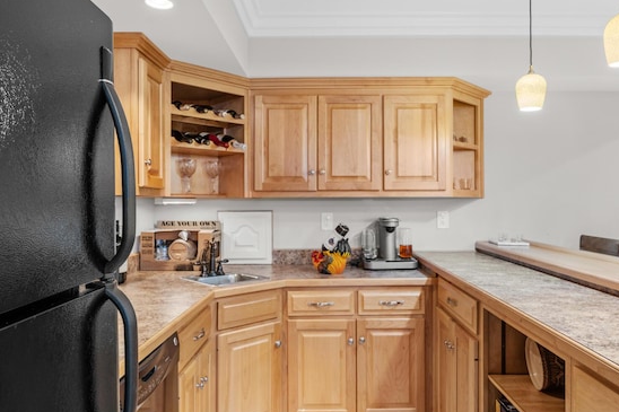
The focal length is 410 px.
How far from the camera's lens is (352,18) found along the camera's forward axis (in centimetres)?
270

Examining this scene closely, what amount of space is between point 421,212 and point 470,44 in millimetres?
1186

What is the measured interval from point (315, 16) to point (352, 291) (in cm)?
177

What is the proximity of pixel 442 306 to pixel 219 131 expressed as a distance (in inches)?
71.6

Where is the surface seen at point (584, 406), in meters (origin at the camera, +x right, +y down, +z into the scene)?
(0.67, 0.49, 0.97)

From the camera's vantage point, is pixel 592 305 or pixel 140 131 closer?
pixel 592 305

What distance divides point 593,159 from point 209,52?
282 centimetres

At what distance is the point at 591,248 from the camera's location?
2838 millimetres

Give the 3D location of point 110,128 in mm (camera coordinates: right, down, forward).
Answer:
(-320, -125, 677)

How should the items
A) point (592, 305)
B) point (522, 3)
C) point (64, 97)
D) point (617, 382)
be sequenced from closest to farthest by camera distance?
point (64, 97)
point (617, 382)
point (592, 305)
point (522, 3)

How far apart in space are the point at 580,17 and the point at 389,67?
127cm

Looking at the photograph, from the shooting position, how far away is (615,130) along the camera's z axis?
300cm

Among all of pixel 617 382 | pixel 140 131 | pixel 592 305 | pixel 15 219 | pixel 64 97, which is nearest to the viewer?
pixel 15 219

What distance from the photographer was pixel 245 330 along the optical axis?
2.17 meters

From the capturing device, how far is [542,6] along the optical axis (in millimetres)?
2530

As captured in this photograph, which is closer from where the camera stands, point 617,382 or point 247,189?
point 617,382

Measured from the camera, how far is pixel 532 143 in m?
3.03

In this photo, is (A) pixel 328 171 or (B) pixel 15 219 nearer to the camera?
(B) pixel 15 219

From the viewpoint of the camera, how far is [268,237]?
2968mm

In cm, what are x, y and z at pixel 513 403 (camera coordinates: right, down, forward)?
(74, 72, 144)

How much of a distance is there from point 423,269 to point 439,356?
586mm

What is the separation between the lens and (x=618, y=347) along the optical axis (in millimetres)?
950

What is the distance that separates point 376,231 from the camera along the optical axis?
2958 mm
